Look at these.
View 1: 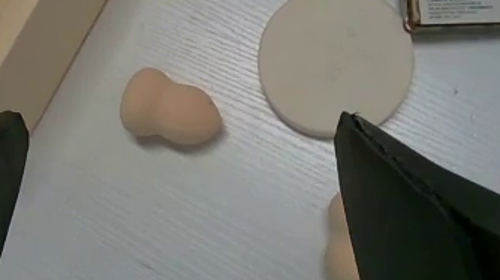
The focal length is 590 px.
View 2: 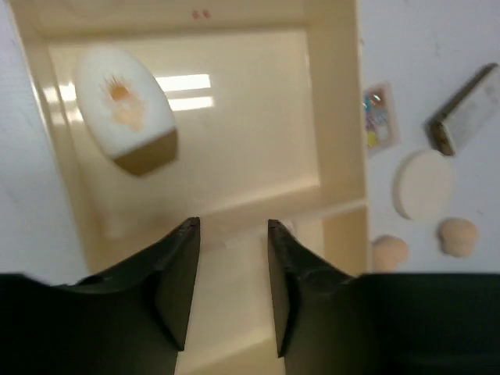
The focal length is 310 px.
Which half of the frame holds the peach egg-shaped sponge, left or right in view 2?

right

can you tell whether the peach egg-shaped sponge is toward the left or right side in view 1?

left

